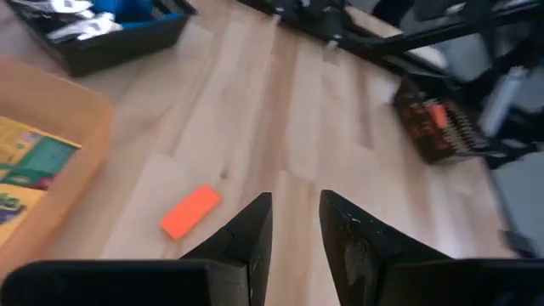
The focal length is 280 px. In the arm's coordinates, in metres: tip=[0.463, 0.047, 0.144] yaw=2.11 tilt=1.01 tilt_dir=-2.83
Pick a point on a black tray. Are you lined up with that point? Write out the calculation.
Black tray: at (83, 56)
Going straight down, the gripper lands at: (221, 283)
Error right in the image ≈ -0.163 m
Error up in the image ≈ 0.183 m
Image right, in the arm's axes = (cos(yaw), sin(yaw)) = (cos(2.11), sin(2.11)) = (-0.513, 0.858)
Image up, in the arm's axes = (-sin(yaw), cos(yaw)) = (-0.858, -0.513)
Move = error right * image right + error up * image up = -0.163 * (-0.513, 0.858) + 0.183 * (-0.858, -0.513) = (-0.073, -0.234) m
New position = tip + move = (0.463, 0.047) + (-0.073, -0.234) = (0.390, -0.187) m
Distance to move = sqrt((-0.073)^2 + (-0.234)^2) = 0.245 m
Lined up (within 0.02 m)? 0.245 >= 0.02, so no
